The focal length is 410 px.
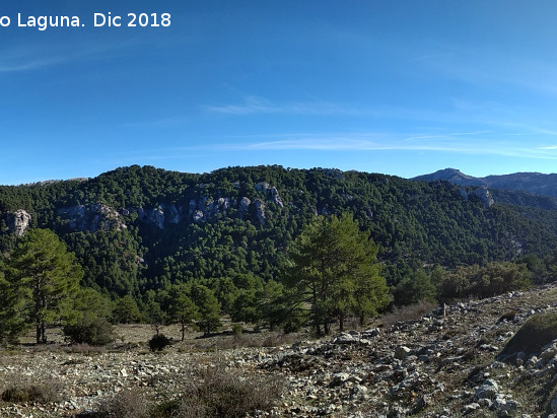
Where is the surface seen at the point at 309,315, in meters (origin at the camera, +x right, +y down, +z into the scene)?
(2.15, 6.99, 27.18)

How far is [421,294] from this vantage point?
50464 millimetres

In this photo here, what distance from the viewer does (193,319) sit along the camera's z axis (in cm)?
4763

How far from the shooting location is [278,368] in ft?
49.8

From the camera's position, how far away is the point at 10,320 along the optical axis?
103 ft

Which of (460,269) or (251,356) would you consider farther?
(460,269)

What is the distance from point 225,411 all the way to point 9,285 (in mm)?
28869

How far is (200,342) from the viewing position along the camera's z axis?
1257 inches

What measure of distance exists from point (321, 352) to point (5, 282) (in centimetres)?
2796

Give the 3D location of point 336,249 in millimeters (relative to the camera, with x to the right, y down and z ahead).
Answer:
(3606, 2453, 25114)

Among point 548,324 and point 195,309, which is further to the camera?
point 195,309

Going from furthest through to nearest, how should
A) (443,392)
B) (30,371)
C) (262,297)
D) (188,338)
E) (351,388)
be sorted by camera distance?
(262,297) → (188,338) → (30,371) → (351,388) → (443,392)

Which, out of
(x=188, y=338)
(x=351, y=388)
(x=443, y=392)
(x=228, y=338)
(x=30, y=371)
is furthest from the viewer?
(x=188, y=338)

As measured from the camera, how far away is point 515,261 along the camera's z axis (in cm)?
7564

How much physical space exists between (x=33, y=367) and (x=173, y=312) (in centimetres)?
3193

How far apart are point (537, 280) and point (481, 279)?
65.5 ft

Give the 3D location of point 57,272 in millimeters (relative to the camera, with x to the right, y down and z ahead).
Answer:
(-16533, 4781, 32323)

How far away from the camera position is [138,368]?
16065 mm

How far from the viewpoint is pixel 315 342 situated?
19.7m

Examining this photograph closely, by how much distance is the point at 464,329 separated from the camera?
15.5 metres

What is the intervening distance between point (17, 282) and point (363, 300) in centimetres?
2462

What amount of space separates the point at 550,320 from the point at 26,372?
17.2 m

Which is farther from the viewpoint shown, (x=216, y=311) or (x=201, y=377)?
(x=216, y=311)
